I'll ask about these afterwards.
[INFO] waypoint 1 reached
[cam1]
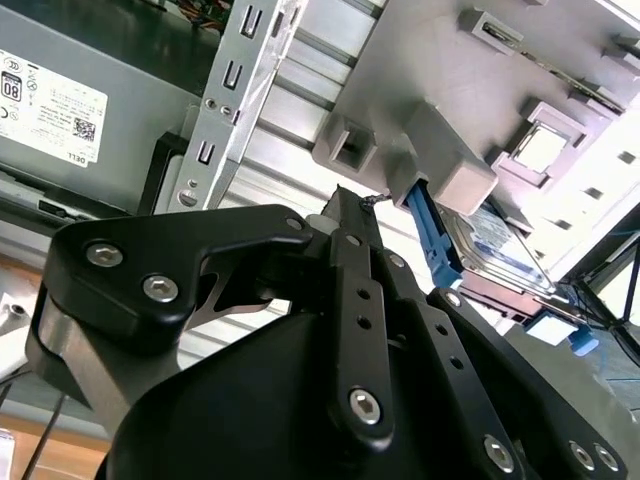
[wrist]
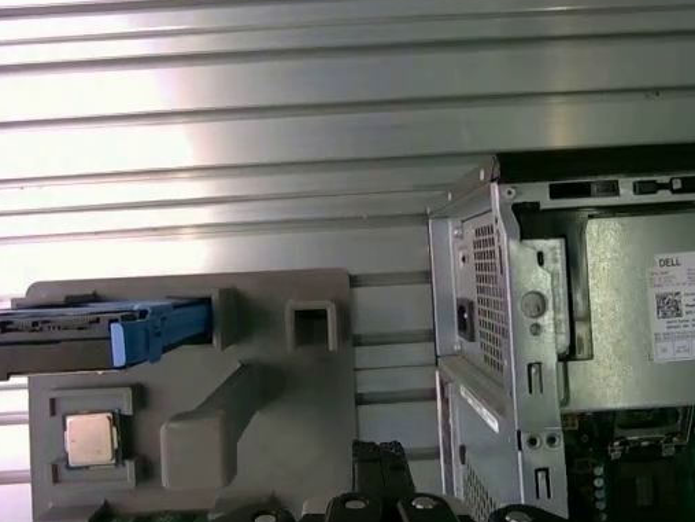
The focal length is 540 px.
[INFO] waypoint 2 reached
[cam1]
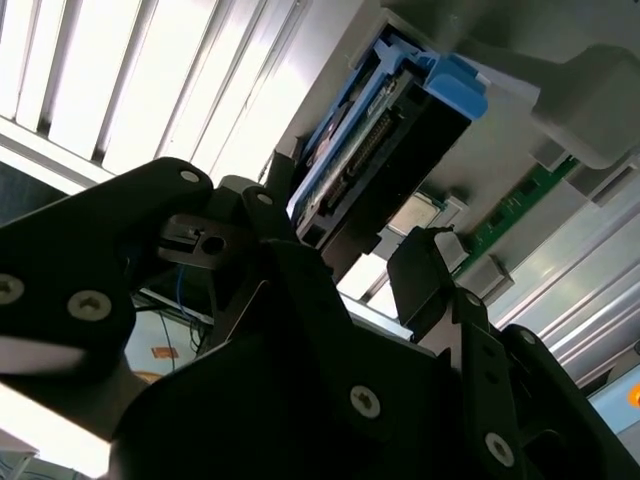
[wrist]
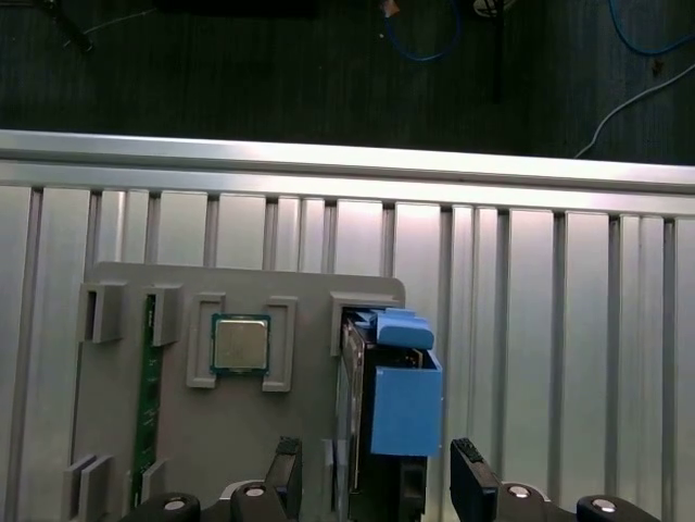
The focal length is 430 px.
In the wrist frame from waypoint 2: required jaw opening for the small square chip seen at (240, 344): 3.5 centimeters.
